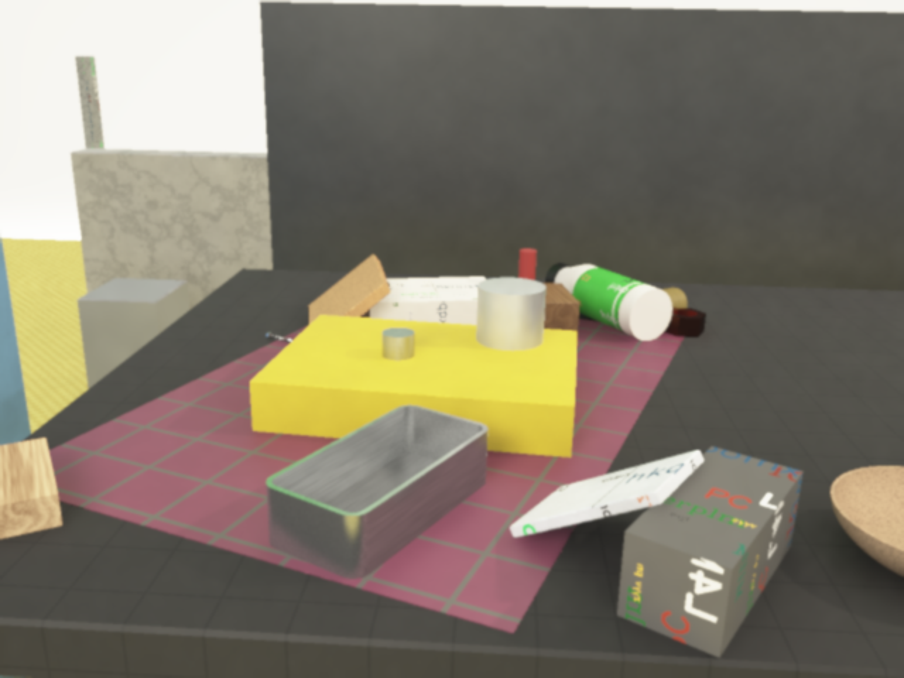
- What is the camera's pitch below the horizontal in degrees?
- ~18°
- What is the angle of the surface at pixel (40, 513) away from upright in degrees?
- ~0°
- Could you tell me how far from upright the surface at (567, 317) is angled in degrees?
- ~0°
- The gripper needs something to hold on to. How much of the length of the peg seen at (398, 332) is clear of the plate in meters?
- ~0.016 m
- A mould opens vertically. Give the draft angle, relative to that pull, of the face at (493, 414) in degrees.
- ~0°
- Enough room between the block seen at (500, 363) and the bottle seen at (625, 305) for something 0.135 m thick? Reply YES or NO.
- NO
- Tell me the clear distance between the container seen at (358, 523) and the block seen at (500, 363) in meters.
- ~0.015 m
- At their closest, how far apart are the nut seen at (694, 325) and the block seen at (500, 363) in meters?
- ~0.135 m
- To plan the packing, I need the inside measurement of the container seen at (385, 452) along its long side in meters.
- ~0.113 m
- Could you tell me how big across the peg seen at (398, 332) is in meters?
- ~0.022 m
